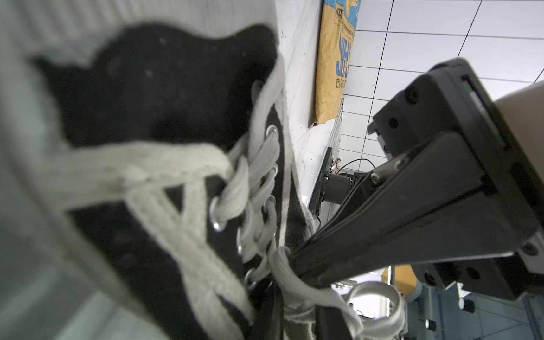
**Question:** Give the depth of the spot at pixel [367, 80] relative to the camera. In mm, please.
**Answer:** 562 millimetres

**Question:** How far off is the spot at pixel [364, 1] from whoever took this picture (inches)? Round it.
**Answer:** 18 inches

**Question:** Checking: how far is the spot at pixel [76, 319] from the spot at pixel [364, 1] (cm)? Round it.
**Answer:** 61 centimetres

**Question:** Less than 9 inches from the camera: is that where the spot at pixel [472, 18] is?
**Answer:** no

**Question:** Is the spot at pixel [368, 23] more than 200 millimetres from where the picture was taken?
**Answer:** yes

